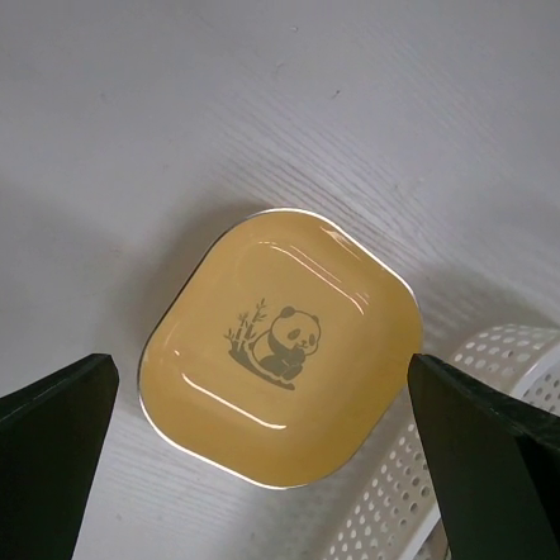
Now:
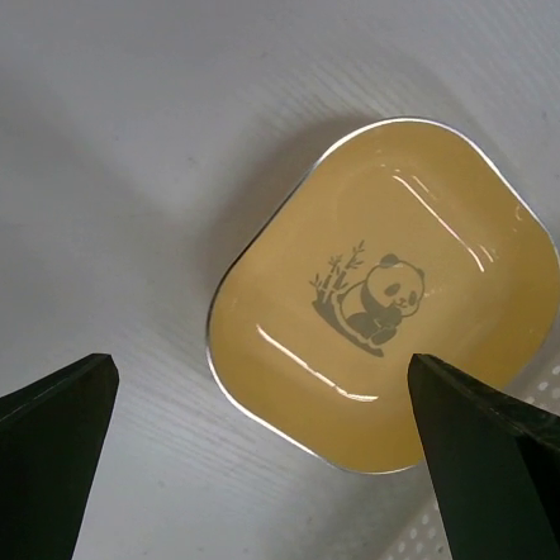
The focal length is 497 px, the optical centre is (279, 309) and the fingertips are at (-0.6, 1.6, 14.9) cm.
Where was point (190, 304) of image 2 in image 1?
[126, 361]
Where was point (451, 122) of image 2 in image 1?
[324, 201]
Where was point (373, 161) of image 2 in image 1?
[260, 240]
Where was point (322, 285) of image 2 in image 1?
[235, 337]
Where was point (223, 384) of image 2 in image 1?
[157, 426]
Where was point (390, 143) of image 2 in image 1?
[270, 227]
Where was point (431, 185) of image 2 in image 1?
[310, 254]
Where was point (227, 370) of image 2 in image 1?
[159, 414]
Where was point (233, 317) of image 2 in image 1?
[162, 369]
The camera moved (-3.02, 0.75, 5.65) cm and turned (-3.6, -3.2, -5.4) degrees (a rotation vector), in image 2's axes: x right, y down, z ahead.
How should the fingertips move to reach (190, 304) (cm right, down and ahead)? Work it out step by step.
In image 1: (126, 361)
Lens distortion: small
Without the rotation = (126, 361) rotated by (3.6, 3.2, 5.4) degrees = (154, 316)
Shift in x = 154 − 190 = -36 px
Pixels from centre = 154 − 279 = -125 px
Depth = (focal length × move right − pixels from centre × move ahead) / shift = (497 × (-3.02) − (-125) × 5.65) / (-36) = (-1500.94 − (-706.25)) / (-36) = -794.69 / (-36) = 22.1 cm
Right of the camera = (x − centre x) × depth / focal length = (190 − 279) × 22.1 / 497 = -4.0 cm
Down from the camera = (y − centre y) × depth / focal length = (304 − 309) × 22.1 / 497 = -0.2 cm
From the fingertips = (right, down, depth) − fingertips = (-4.0, -0.2, 22.1) − (-0.6, 1.6, 14.9) = (-3.4, -1.8, 7.2) cm
Between the fingers? no
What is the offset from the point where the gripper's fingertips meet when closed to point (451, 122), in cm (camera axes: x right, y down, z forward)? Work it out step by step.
In image 1: (324, 201)
Lens distortion: small
Without the rotation = (324, 201) rotated by (3.6, 3.2, 5.4) degrees = (365, 173)
Shift in x = 365 − 451 = -86 px
Pixels from centre = 365 − 279 = 86 px
Depth = (focal length × move right − pixels from centre × move ahead) / shift = (497 × (-3.02) − 86 × 5.65) / (-86) = (-1500.94 − 485.9) / (-86) = -1986.84 / (-86) = 23.1 cm
Right of the camera ≈ 8.1 cm
Down from the camera ≈ -8.8 cm
From the fingertips = (right, down, depth) − fingertips = (8.1, -8.8, 23.1) − (-0.6, 1.6, 14.9) = (8.7, -10.4, 8.2) cm
Between the fingers? no
